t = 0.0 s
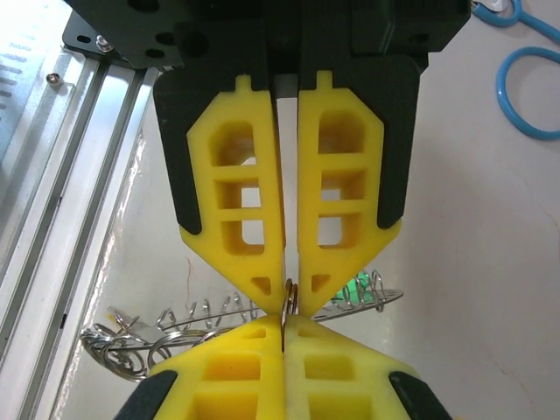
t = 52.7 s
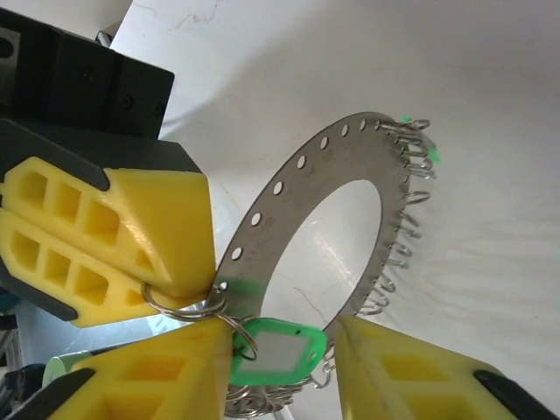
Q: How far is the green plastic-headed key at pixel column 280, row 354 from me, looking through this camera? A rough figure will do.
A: Approx. 111 mm
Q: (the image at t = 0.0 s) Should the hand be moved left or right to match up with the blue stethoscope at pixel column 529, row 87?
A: Right
